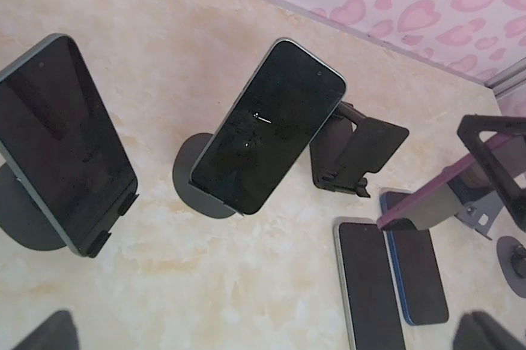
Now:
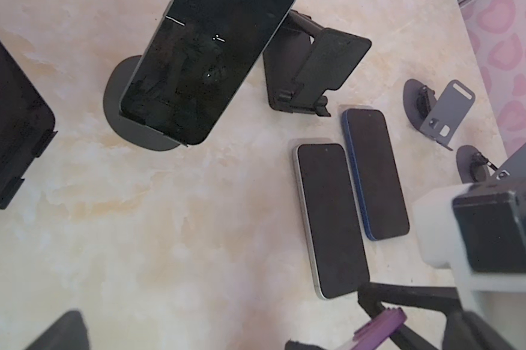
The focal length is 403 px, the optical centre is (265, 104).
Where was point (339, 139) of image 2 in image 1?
[378, 220]
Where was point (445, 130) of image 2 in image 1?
[484, 219]
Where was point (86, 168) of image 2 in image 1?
[155, 228]
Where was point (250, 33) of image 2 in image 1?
[304, 121]
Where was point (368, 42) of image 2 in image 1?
[406, 131]
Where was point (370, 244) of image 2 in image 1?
[408, 328]
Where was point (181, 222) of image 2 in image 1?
[232, 286]
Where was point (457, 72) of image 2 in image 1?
hidden
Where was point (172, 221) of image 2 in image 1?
[224, 284]
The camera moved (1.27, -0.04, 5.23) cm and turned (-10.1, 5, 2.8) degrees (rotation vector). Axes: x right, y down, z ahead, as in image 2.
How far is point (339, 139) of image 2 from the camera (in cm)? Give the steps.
Same point in image 1: (378, 220)
Lens distortion: small, but non-square pixels can throw off triangulation
Estimated depth ~ 48.0 cm
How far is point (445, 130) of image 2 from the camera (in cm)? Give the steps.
Same point in image 1: (484, 219)
Lens distortion: small, but non-square pixels can throw off triangulation
Estimated depth ~ 56.5 cm
